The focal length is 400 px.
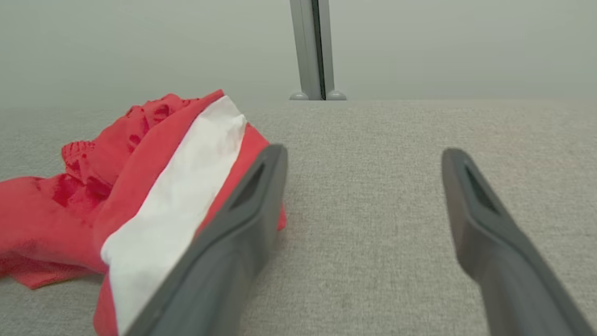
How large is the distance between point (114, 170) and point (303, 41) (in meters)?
0.491

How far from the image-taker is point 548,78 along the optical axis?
62.9 centimetres

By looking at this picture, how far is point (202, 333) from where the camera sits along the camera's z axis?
0.068m

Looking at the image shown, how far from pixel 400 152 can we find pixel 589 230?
5.95 inches

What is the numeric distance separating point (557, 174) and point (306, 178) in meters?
0.196

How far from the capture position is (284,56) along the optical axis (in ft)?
2.356

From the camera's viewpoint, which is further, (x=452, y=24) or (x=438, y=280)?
(x=452, y=24)

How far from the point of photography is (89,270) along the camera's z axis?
0.258 meters

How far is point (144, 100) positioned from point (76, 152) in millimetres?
544

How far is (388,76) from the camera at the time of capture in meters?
0.702

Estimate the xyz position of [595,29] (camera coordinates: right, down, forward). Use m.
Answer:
(0.489, -0.228, 0.564)

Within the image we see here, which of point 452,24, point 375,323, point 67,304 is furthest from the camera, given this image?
point 452,24

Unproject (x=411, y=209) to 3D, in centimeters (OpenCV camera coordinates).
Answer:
(7.7, 2.9, 26.8)

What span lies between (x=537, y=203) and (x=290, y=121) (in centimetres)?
24.1

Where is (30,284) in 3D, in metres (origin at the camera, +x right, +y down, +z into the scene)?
(-0.151, 0.066, 0.257)

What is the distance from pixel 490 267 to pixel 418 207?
0.663ft

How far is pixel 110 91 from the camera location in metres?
0.845

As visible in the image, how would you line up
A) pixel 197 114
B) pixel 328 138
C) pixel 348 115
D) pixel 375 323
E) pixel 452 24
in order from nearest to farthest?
pixel 375 323 < pixel 197 114 < pixel 328 138 < pixel 348 115 < pixel 452 24

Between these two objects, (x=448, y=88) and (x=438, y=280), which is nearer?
(x=438, y=280)

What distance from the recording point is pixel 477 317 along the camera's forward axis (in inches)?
7.77

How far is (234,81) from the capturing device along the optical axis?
2.523 feet

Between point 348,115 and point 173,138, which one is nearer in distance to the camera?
point 173,138

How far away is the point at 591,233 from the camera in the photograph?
0.739ft
